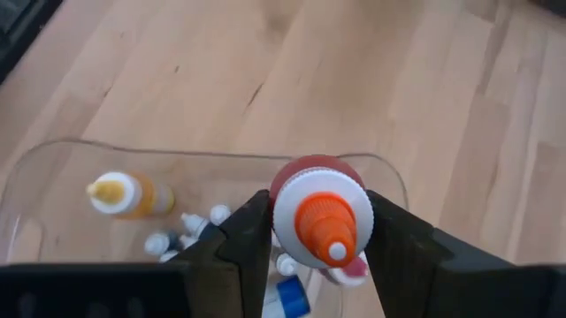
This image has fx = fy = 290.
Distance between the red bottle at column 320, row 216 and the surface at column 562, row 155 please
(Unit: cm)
43.2 centimeters
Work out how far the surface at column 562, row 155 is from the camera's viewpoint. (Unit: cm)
34.7 centimeters
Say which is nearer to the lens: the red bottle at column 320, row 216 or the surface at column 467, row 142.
The red bottle at column 320, row 216
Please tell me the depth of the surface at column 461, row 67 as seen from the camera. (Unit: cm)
35.4 centimeters
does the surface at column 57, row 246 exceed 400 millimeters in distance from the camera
No
